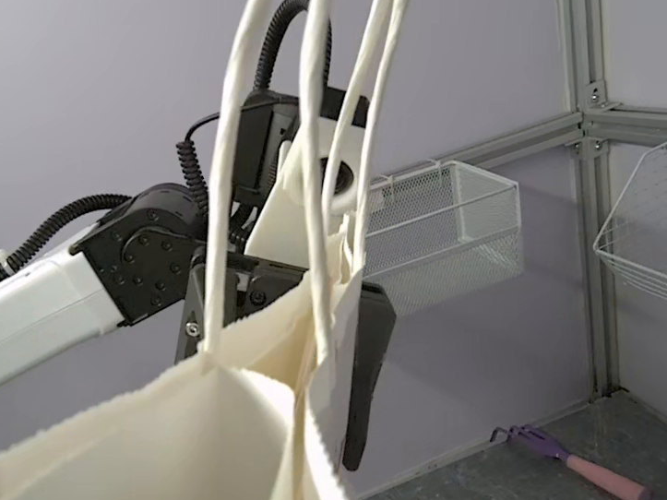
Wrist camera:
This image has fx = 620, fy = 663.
From the viewpoint of this photo, point column 8, row 90 is 66.8cm away.
Looking through the camera, point column 625, row 113 is about 80.6cm away.
The camera depth at point column 578, row 99 is 86.2cm.
Compared with point column 101, row 231, point column 565, row 406 is farther from the lens by 64.4cm.
The straight-line distance between point column 8, row 90 and point column 578, row 99 is 69.5cm.
Measured from the camera, point column 502, row 215 is 70.8cm away.
Straight-line distance, point column 502, row 215 to point column 565, row 406: 40.3cm.
